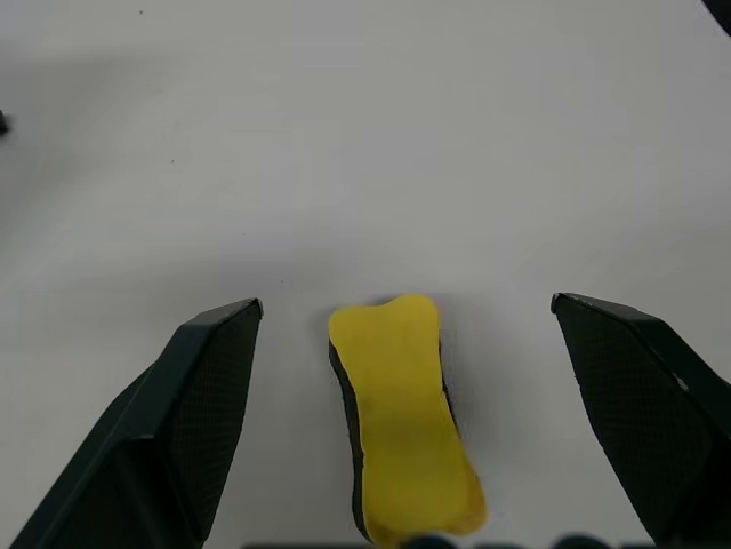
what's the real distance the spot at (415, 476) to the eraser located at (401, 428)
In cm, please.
I get 1.3 centimeters.
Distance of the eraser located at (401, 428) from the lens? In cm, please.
Approximately 13.0 centimeters.
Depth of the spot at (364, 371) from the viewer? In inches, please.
The camera is 5.5 inches from the spot at (364, 371).
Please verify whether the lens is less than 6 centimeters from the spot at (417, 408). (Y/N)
N.
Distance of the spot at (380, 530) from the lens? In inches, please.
Approximately 4.6 inches.
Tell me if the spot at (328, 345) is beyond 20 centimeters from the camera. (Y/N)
N.
